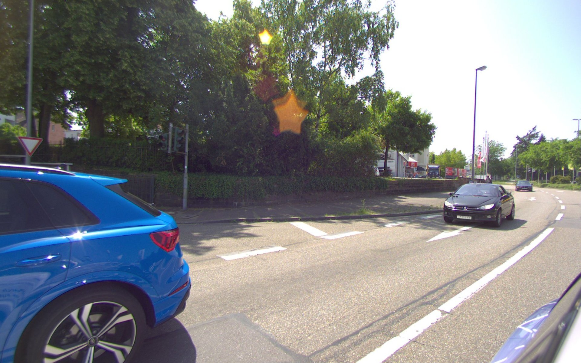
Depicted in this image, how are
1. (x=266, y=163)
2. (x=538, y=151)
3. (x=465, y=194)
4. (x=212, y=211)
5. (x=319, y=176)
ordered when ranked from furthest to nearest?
(x=538, y=151) → (x=319, y=176) → (x=266, y=163) → (x=212, y=211) → (x=465, y=194)

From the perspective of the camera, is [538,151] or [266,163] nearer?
[266,163]

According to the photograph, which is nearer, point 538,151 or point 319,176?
point 319,176

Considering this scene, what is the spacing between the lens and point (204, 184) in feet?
43.5

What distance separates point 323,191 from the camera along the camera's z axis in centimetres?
1692

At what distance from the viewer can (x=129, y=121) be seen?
24047mm

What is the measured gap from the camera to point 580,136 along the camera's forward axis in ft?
131

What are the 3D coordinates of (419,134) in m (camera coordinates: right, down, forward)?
(11.25, -3.52, 25.49)

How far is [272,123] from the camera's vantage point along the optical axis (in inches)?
575

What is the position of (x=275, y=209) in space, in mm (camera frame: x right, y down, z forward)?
(-464, 1298, 12776)

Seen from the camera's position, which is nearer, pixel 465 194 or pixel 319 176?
pixel 465 194

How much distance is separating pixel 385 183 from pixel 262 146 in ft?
34.6

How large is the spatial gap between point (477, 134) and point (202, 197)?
22395mm

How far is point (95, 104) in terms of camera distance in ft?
54.9

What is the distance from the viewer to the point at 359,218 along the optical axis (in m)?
11.3

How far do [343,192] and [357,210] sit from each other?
5452 millimetres

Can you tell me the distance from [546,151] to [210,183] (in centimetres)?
6856

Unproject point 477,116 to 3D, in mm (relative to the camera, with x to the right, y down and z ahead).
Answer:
(15367, -4769, 24210)

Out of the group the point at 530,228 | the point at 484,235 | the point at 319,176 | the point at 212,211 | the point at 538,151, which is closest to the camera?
the point at 484,235

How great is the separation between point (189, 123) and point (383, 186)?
552 inches

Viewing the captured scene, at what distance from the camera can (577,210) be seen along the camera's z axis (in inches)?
557

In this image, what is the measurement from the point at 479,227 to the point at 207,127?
38.0 feet

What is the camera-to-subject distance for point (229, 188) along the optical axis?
13.3 metres
